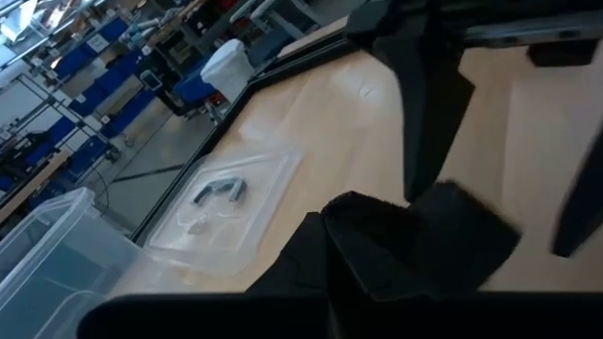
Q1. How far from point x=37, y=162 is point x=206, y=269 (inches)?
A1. 113.4 in

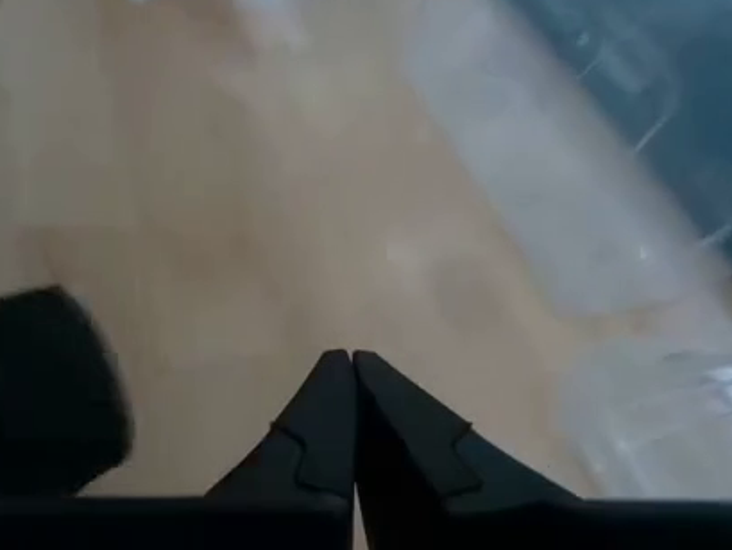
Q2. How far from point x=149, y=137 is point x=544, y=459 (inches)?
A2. 8.4 in

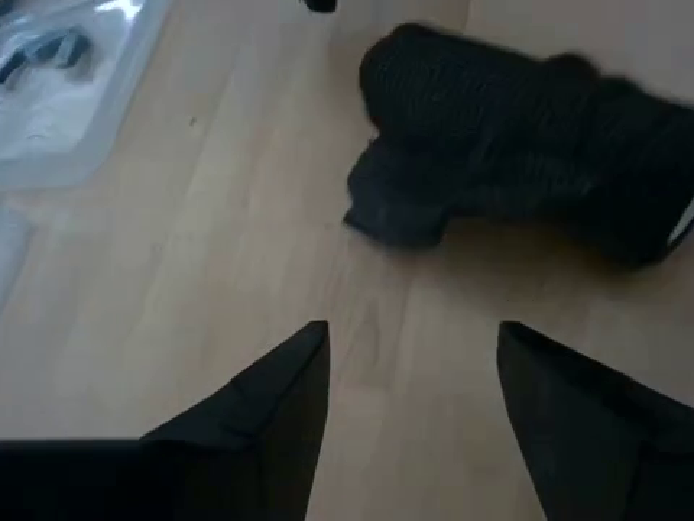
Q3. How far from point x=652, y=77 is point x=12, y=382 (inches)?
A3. 12.4 in

